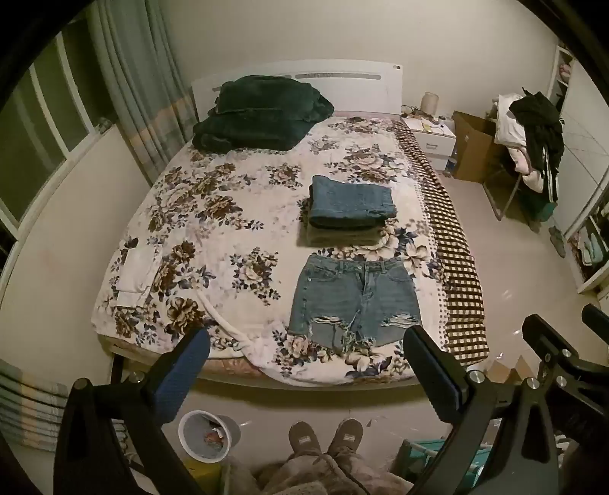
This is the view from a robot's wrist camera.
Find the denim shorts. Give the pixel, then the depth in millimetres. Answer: (x=351, y=299), 770mm
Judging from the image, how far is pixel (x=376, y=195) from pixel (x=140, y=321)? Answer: 1068mm.
